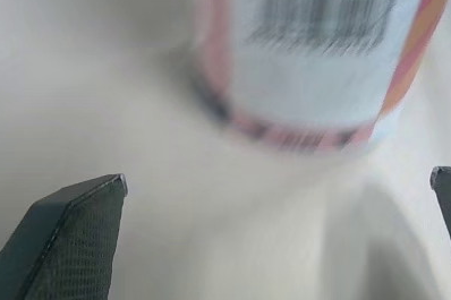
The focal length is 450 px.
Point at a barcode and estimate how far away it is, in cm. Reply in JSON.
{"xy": [338, 22], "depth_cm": 8.6}
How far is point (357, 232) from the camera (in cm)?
11.1
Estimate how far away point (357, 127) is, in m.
0.115
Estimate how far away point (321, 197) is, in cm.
11.7
